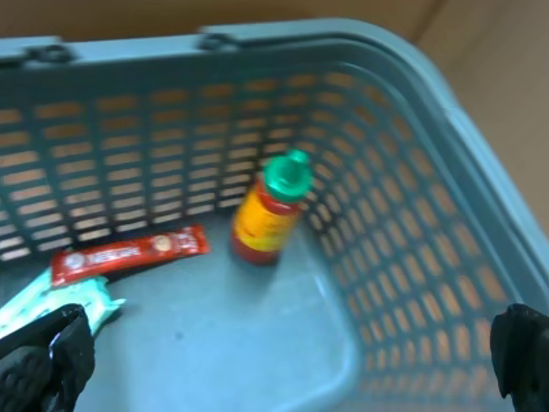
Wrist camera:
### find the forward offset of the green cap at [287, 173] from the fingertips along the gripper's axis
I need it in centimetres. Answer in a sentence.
The green cap at [287, 173] lies ahead of the gripper tips, along the gripper axis, by 24.7 centimetres.

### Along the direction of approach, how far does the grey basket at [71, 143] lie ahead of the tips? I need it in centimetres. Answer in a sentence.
The grey basket at [71, 143] lies ahead of the gripper tips, along the gripper axis, by 21.4 centimetres.

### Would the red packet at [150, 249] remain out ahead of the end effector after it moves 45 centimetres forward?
no

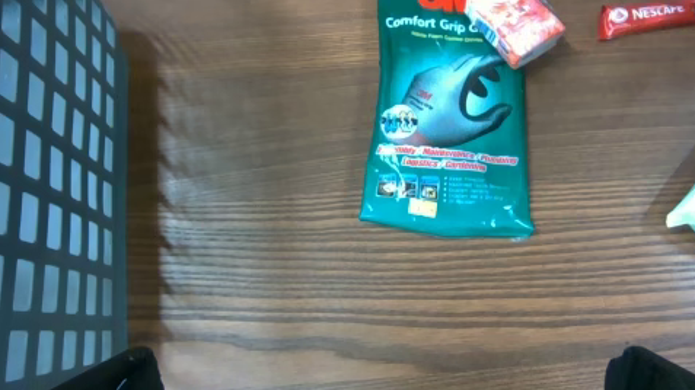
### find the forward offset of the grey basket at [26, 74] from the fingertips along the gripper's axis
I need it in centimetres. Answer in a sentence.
The grey basket at [26, 74] lies ahead of the gripper tips, along the gripper axis, by 19.7 centimetres.

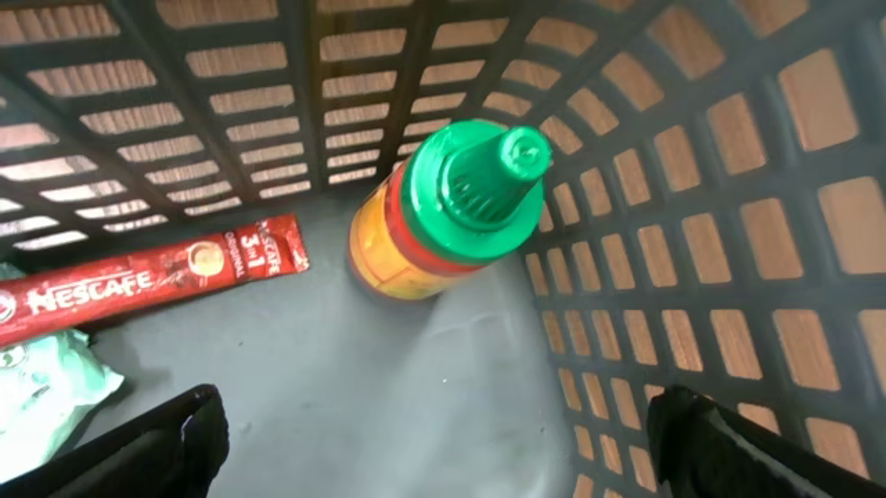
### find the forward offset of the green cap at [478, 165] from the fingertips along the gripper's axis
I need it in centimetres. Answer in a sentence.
The green cap at [478, 165] lies ahead of the gripper tips, along the gripper axis, by 3.3 centimetres.

